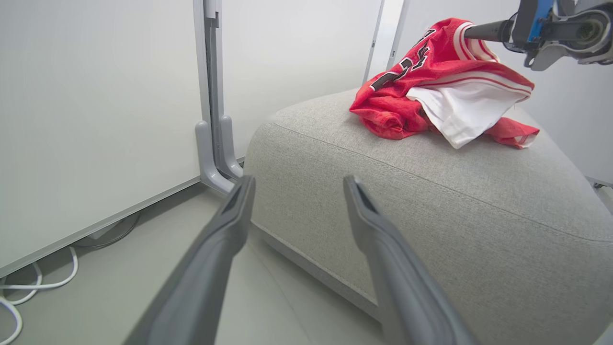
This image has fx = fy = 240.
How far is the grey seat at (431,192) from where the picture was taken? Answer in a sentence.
Measured from the camera, the grey seat at (431,192) is 283 mm away.
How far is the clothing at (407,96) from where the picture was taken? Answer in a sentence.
Measured from the camera, the clothing at (407,96) is 343 mm away.
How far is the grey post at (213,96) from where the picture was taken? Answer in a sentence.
Measured from the camera, the grey post at (213,96) is 635 mm away.
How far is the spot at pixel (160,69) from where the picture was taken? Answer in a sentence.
Measured from the camera, the spot at pixel (160,69) is 491 mm away.
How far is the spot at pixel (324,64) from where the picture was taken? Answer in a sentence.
Measured from the camera, the spot at pixel (324,64) is 1027 mm away.
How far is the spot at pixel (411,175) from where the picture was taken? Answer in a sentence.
Measured from the camera, the spot at pixel (411,175) is 299 mm away.
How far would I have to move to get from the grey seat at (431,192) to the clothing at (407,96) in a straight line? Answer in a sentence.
The distance from the grey seat at (431,192) to the clothing at (407,96) is 148 mm.
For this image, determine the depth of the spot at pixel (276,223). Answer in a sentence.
The distance from the camera to the spot at pixel (276,223) is 445 mm.
